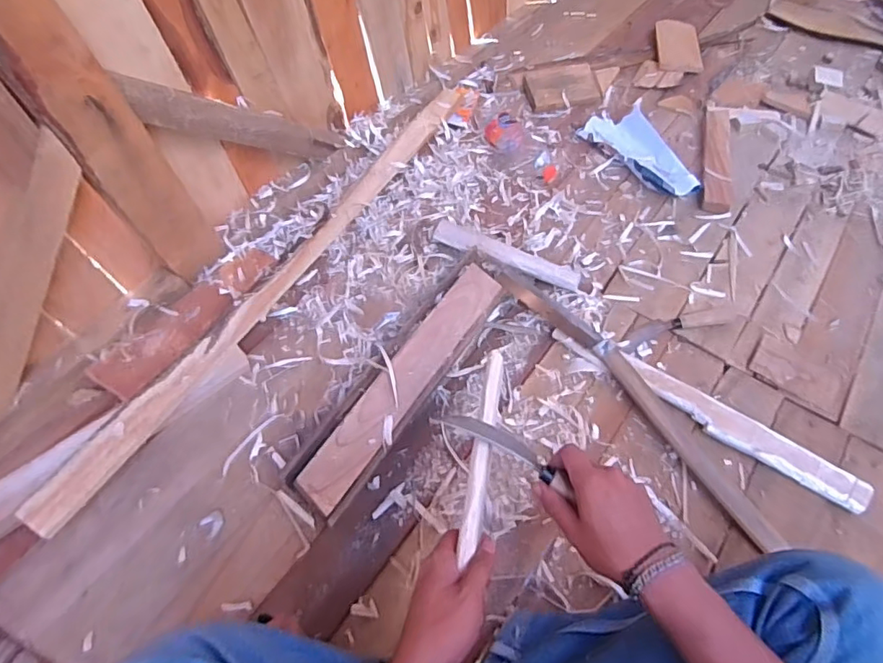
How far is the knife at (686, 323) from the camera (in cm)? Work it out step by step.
Edge pixels: (617, 344), (736, 308)
True size parallel to the image plane ≈ 19.4 cm
Apparent size = sqrt((736 - 617)^2 + (344 - 308)^2) = 124 px
Focal length ≈ 550 px
Distance from the camera = focal length * true size / apparent size = 550 * 19.4 / 124 = 86.0 cm
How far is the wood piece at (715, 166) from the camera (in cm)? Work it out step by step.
Edge pixels: (717, 107), (717, 214)
True size parallel to the image plane ≈ 21.4 cm
Apparent size = 214 - 107 = 107 px
Distance from the camera = focal length * true size / apparent size = 550 * 21.4 / 107 = 110.0 cm
